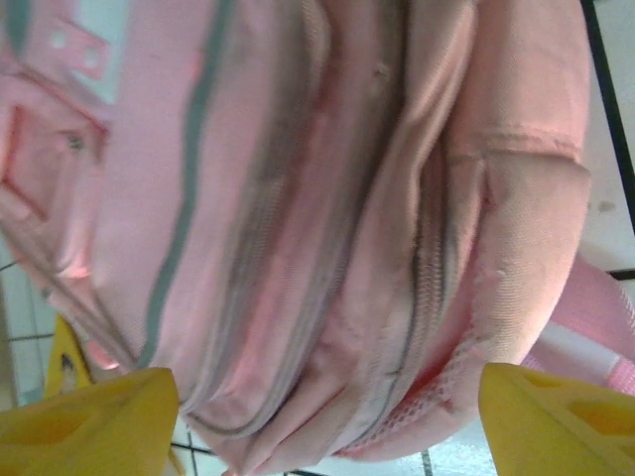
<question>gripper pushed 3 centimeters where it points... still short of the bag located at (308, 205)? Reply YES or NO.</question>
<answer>YES</answer>
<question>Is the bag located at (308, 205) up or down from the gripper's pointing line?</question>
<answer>up</answer>
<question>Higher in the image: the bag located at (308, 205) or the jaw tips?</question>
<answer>the bag located at (308, 205)</answer>
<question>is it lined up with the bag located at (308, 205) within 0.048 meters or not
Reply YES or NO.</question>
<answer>YES</answer>
